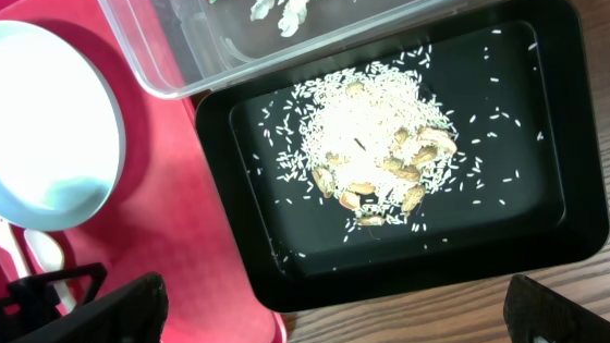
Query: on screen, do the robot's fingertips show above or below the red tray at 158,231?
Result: The robot's fingertips appear below the red tray at 158,231 in the shot.
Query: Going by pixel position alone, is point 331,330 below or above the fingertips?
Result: Point 331,330 appears below the fingertips in the photo.
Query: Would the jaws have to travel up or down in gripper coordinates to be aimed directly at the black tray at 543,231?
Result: In the gripper's frame, the vertical direction toward the black tray at 543,231 is down.
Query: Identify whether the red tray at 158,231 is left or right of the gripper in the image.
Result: To line up with the red tray at 158,231, the gripper must shift left.
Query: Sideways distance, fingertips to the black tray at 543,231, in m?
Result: With respect to the gripper tips, the lateral displacement of the black tray at 543,231 is 0.165 m right.
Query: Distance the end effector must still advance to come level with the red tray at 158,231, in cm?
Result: Looking down the gripper's axis, the fingertips are behind the red tray at 158,231 by 20.1 cm.
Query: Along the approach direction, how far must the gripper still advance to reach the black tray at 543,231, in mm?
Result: Counting only the direction the gripper points, the black tray at 543,231 is ahead of the jaw tips by 162 mm.
